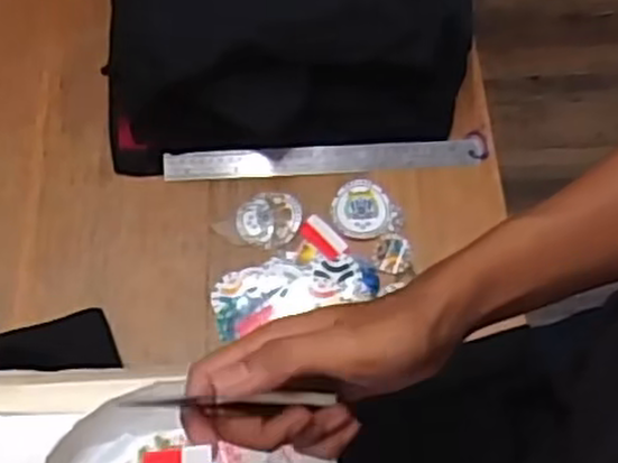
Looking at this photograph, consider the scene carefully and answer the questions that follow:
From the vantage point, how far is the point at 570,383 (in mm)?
559

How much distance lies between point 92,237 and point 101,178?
0.215 feet

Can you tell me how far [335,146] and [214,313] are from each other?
213mm

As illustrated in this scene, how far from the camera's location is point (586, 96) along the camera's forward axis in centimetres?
181.9

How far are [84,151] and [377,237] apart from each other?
1.035 feet

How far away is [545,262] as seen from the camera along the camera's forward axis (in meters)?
0.438

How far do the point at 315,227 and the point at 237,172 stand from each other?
10.2 centimetres

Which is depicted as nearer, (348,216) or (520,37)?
(348,216)

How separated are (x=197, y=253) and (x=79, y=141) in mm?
180

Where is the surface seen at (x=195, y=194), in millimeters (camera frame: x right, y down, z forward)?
(-116, -38, 829)

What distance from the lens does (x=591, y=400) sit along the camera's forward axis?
510 millimetres

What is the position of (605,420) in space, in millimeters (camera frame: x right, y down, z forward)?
(179, 115, 482)

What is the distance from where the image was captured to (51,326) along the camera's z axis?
76.4 cm

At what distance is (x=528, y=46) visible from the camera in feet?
6.036

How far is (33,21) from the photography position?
0.928 m

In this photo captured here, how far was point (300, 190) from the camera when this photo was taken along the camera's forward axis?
840 mm

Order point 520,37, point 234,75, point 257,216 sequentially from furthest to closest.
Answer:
point 520,37 > point 257,216 > point 234,75

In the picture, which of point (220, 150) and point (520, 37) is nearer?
point (220, 150)

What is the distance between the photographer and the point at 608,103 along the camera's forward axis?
6.013 ft

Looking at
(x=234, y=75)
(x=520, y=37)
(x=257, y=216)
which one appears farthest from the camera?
(x=520, y=37)

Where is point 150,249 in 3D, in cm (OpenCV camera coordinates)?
(-15.5, 1.8, 79.7)

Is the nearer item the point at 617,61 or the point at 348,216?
the point at 348,216

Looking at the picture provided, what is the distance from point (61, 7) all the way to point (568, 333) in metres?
0.688
